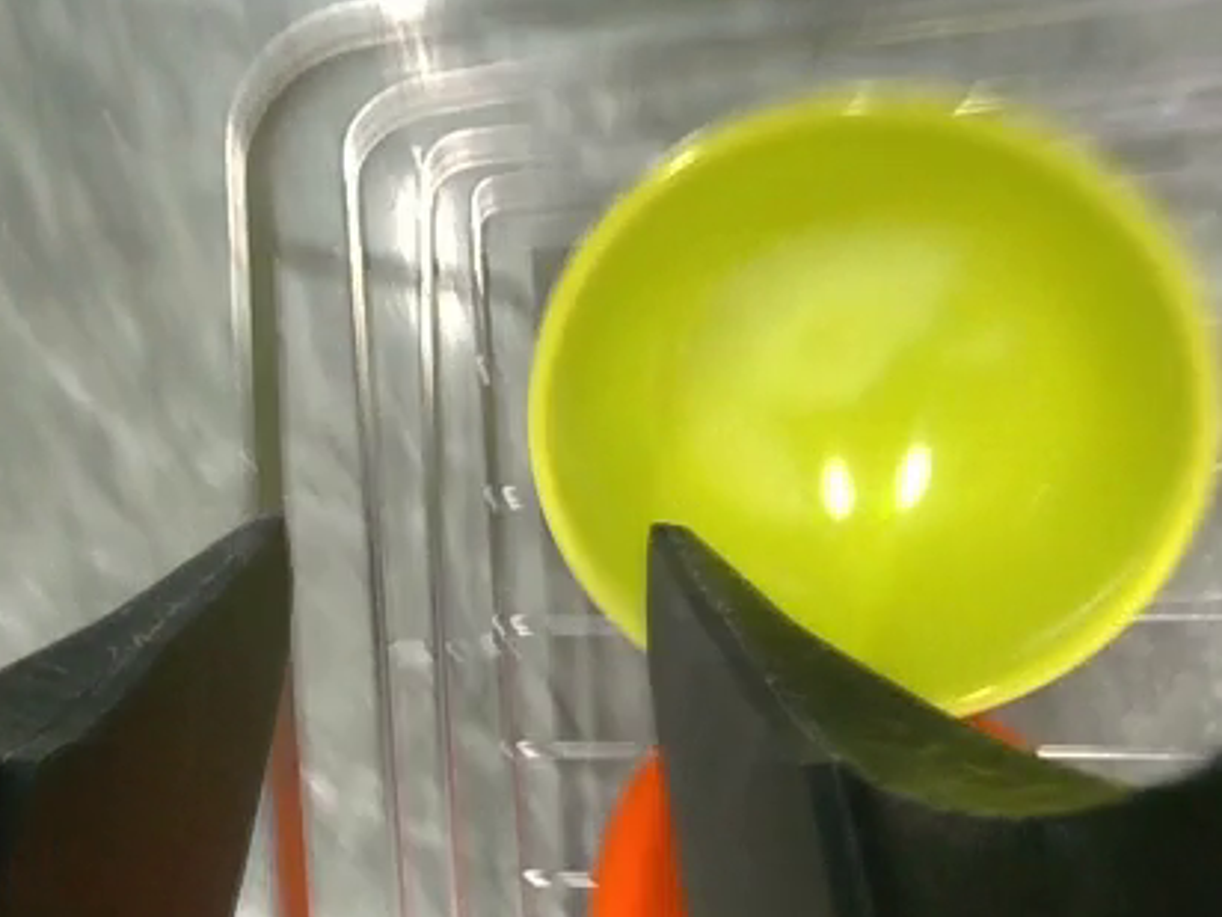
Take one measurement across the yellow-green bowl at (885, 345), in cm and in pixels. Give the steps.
Physical size ≈ 10.9 cm
Edge pixels: (547, 315), (1213, 461)
Size in the image = √((1213 − 547)² + (461 − 315)²) = 682 px
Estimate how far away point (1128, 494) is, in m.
0.195
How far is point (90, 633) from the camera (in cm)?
10.5
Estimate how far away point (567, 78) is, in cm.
29.0
